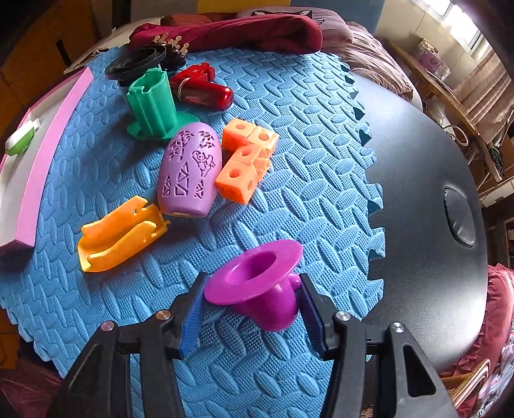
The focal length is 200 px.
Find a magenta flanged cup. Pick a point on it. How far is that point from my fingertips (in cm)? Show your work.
Where the fingertips would meet: pixel (254, 279), depth ≈ 12.9 cm
Magenta flanged cup: pixel (257, 282), depth ≈ 8.7 cm
Ahead = object depth - fingertip depth = 8.7 - 12.9 = -4.2 cm
Right of the fingertips ≈ 0.1 cm
Down from the fingertips ≈ -1.1 cm
Total distance = √(ahead² + right² + down²) = √((-4.2)² + 0.1² + (-1.1)²) = 4.3 cm
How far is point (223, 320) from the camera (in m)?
0.119
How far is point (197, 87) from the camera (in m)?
0.147
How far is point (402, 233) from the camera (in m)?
0.155
